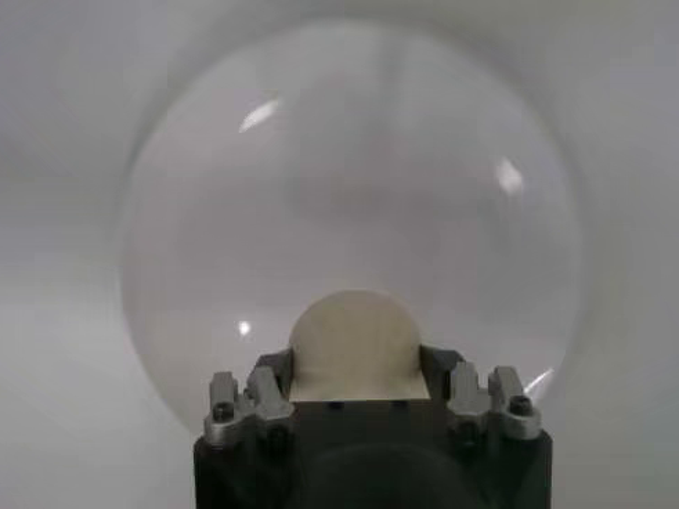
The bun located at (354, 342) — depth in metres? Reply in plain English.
0.229 meters from the camera.
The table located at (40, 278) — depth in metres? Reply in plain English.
0.325 meters from the camera.
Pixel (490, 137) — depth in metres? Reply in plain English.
0.323 meters from the camera.
